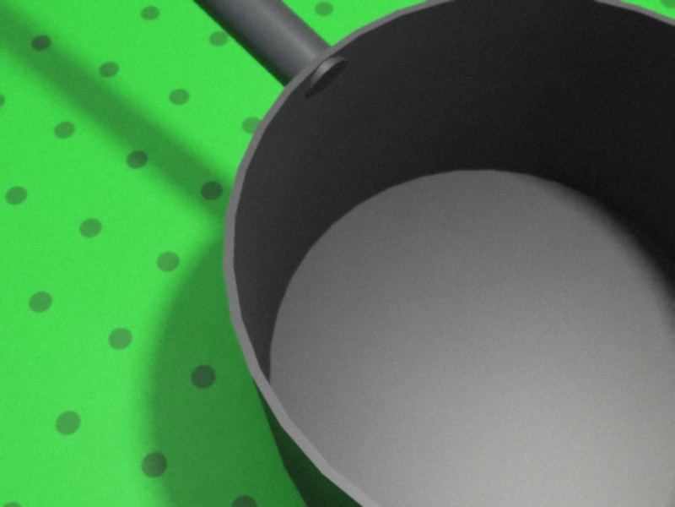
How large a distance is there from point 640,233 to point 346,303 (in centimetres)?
13.6

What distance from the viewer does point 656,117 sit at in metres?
0.34

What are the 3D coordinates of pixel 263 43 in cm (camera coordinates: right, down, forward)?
(-2.5, -7.2, 30.2)

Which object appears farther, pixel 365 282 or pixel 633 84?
pixel 365 282

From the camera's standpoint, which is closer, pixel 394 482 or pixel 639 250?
pixel 394 482

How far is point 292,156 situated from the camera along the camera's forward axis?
0.32 metres

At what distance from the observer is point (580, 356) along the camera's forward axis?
1.201 ft

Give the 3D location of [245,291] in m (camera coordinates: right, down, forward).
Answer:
(-0.030, 0.013, 0.288)

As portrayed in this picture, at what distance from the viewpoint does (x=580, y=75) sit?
0.34m

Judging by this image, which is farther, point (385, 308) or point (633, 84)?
point (385, 308)

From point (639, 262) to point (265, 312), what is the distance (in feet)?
0.55

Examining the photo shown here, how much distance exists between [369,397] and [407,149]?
0.11 m

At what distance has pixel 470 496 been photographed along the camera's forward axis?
1.116 feet

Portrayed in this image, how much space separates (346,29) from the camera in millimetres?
452

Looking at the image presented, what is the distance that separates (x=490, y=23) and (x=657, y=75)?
0.214 ft

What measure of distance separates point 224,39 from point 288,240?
145mm

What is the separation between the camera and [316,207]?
1.206ft

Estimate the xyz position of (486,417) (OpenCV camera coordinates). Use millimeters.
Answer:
(60, 66, 354)

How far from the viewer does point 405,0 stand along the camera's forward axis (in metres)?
0.46

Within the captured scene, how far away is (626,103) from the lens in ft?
1.13

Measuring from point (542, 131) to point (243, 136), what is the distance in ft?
0.46
